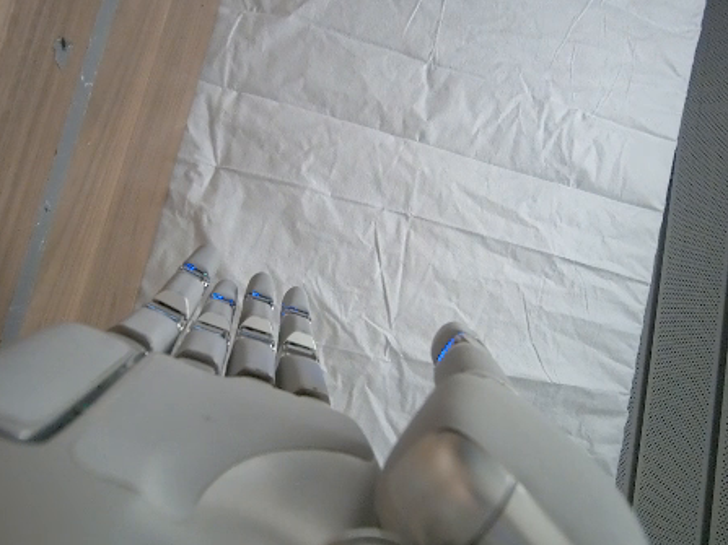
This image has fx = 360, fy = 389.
- viewer distance to the surface at (x=360, y=121): 56.4 cm
- true distance the surface at (x=676, y=313) to the surface at (x=95, y=261): 162.1 cm
- the surface at (x=676, y=313) camera range: 133.3 cm
- depth at the surface at (x=140, y=267): 41.5 cm
- far object the surface at (x=31, y=275) vs the surface at (x=679, y=544): the surface at (x=679, y=544)
- depth to the surface at (x=74, y=239): 24.6 cm
- lens-to-surface at (x=95, y=261) distance: 28.8 cm
- direct distance the surface at (x=679, y=544)–the surface at (x=360, y=121): 146.0 cm
